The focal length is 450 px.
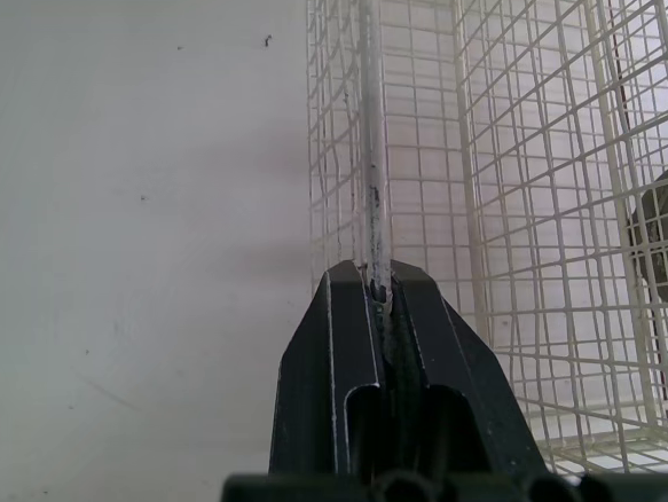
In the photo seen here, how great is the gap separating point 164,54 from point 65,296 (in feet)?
0.332

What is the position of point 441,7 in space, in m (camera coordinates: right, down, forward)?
(0.051, -0.115, 0.210)

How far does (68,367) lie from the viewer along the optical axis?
152 mm

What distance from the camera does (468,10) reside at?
0.211 meters

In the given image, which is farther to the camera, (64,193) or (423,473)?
(64,193)

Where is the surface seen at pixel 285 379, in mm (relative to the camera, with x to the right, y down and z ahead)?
(-7, 18, 63)

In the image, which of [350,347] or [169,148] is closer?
[350,347]

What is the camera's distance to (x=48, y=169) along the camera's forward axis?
0.525ft

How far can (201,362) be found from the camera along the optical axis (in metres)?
0.163

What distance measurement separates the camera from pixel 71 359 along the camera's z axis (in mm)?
153

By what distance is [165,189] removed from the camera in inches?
6.65

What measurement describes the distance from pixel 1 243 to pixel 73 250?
0.078ft

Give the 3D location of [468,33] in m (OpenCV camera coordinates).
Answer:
(0.063, -0.103, 0.210)

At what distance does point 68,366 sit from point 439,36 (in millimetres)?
207

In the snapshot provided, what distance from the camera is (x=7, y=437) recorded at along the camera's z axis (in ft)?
0.475

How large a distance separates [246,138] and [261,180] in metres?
0.018

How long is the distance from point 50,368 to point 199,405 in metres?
0.053

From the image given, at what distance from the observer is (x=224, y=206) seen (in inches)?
6.82

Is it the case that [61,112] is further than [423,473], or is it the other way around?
[61,112]

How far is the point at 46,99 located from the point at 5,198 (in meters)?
0.040

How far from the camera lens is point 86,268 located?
0.159 m
